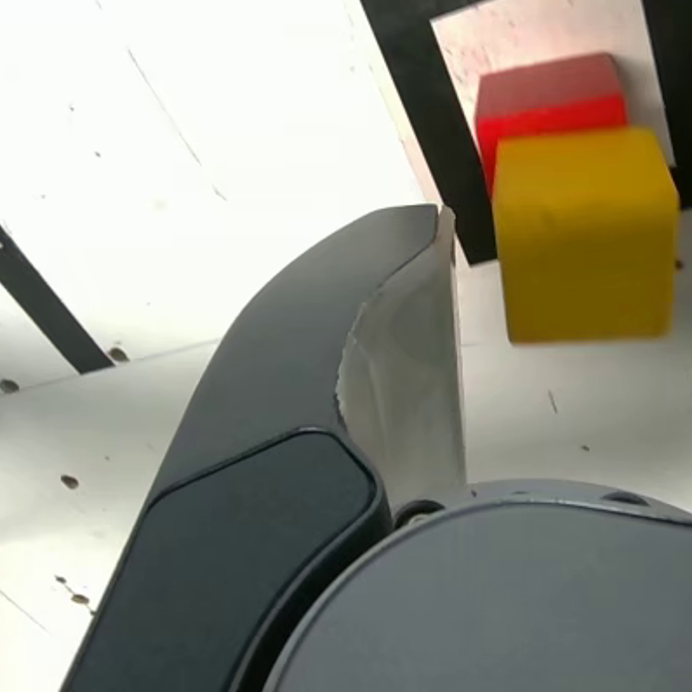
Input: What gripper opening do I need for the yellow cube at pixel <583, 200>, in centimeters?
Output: 4.0 centimeters
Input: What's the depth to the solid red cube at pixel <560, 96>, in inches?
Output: 7.3 inches
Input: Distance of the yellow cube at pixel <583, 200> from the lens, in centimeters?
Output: 15.3 centimeters
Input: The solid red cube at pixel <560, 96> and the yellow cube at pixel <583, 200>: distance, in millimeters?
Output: 45 millimeters
